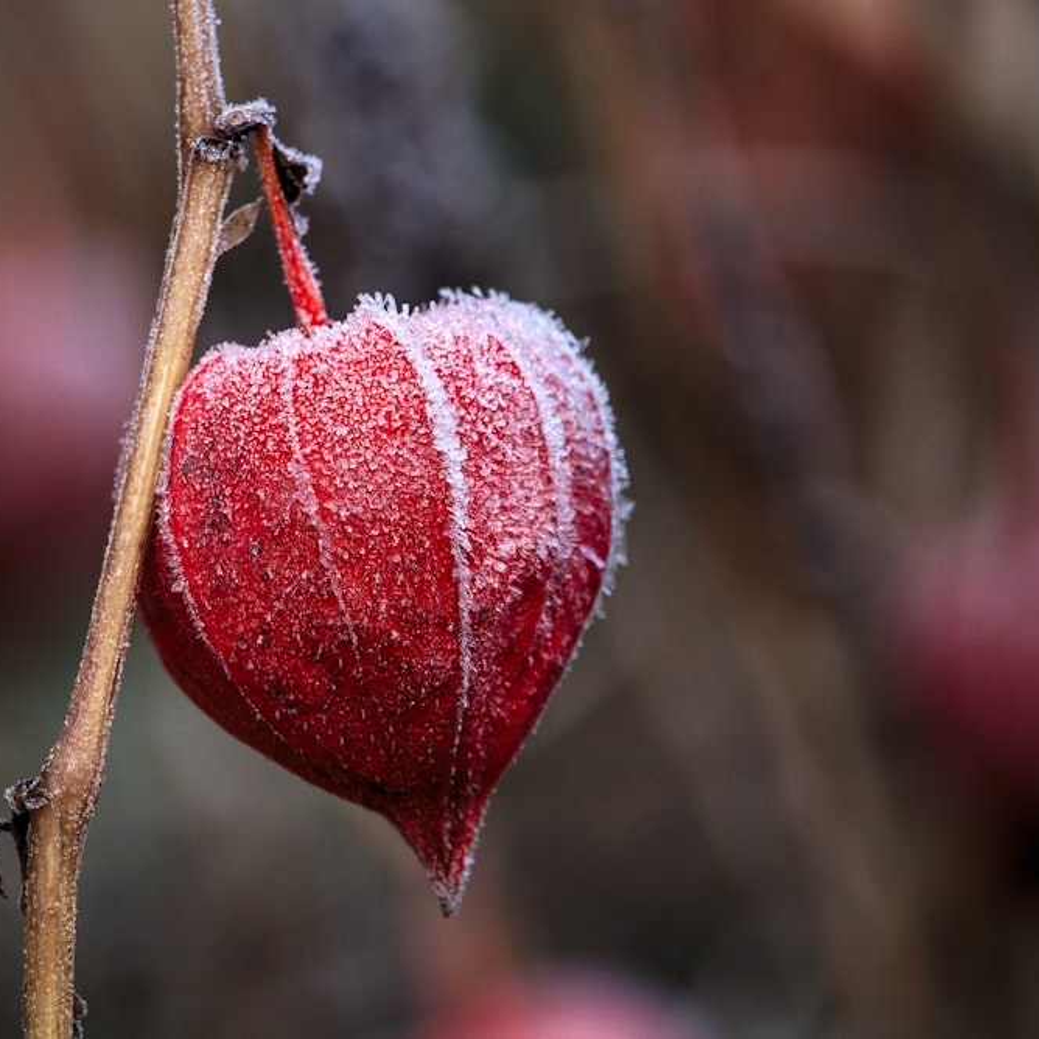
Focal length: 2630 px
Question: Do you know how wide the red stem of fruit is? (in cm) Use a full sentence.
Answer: To grasp the red stem of fruit, the gripper must open about 0.2 cm.

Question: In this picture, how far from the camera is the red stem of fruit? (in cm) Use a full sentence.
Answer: From the lens, the red stem of fruit is about 21.2 cm away.

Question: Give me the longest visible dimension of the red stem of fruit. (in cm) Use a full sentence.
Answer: The overall length of the red stem of fruit works out to 1.7 cm.

